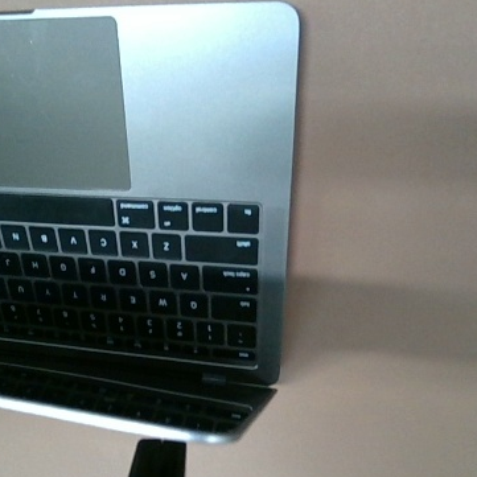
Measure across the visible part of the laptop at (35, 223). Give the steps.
Actual span ≈ 20.5 cm
Edges: (35, 11), (35, 412)
Span in pixels = 412 − 11 = 401 px
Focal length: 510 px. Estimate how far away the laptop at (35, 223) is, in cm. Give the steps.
Depth = focal length × actual span ÷ span in pixels = 510 × 20.5 ÷ 401 = 26.1 cm
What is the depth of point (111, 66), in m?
0.246
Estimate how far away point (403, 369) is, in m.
0.300
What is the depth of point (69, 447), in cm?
40.0
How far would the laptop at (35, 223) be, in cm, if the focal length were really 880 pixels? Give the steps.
Depth = focal length × actual span ÷ span in pixels = 880 × 20.5 ÷ 401 = 45.0 cm
